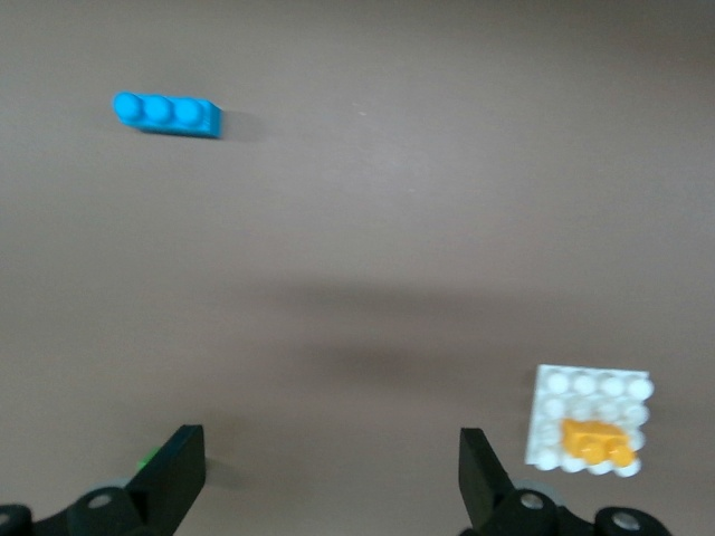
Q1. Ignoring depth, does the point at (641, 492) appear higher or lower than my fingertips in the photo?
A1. Lower.

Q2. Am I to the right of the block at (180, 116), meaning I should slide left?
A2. Yes.

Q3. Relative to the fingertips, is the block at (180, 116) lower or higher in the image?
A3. Higher.

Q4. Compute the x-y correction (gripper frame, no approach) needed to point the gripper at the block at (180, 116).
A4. 7 inches to the left, 8 inches up.

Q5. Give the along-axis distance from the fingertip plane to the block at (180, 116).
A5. Roughly 11 inches.

